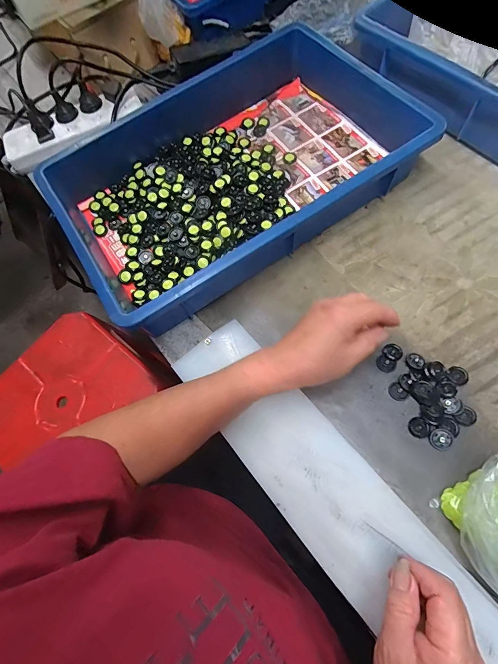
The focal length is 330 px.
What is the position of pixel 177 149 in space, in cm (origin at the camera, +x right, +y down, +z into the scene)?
(-10.3, -26.2, 48.2)

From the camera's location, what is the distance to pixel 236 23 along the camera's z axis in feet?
1.875

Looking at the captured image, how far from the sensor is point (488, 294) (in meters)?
0.382

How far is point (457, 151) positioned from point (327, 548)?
51.1 centimetres

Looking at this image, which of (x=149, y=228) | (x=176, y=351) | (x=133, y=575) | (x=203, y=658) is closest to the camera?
(x=203, y=658)

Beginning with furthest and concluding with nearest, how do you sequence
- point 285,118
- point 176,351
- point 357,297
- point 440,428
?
point 285,118, point 176,351, point 440,428, point 357,297

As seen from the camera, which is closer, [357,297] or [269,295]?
[357,297]

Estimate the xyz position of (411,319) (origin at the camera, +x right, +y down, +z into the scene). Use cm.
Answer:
(18.4, -1.4, 38.2)

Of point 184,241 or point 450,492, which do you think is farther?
point 184,241

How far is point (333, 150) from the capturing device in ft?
1.560

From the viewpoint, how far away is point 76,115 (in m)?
0.522

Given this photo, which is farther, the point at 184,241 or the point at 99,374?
the point at 99,374

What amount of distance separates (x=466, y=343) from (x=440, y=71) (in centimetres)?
32.8

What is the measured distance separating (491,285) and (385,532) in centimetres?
29.2

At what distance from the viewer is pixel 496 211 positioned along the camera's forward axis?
419mm

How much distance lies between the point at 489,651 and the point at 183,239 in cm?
49.0

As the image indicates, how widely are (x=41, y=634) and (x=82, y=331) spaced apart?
0.528m

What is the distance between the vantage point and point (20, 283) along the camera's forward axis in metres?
1.203

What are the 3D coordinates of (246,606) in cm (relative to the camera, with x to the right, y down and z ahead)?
(-0.2, 18.9, 22.4)

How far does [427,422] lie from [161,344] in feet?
0.994

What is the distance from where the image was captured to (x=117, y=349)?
0.598 metres

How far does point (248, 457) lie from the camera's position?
0.328 metres

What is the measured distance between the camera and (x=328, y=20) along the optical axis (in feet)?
1.643
